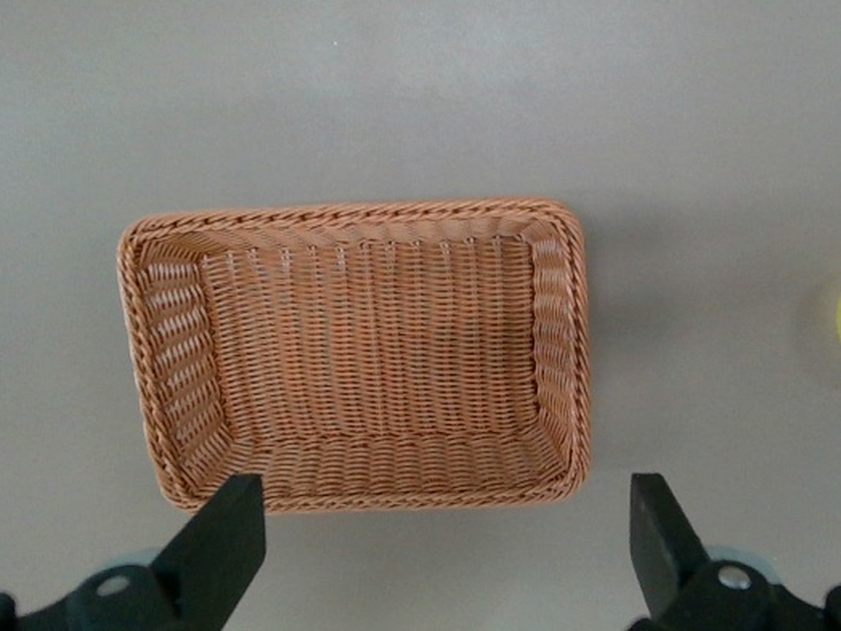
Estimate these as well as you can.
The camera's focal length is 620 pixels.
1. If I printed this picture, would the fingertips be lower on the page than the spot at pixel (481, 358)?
Yes.
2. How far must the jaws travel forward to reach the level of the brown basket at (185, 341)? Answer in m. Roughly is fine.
0.33 m along the approach axis.
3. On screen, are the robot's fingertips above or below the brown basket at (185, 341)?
The robot's fingertips appear below the brown basket at (185, 341) in the picture.
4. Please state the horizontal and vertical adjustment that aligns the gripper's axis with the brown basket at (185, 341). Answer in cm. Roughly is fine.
Go 23 cm left and 4 cm down.
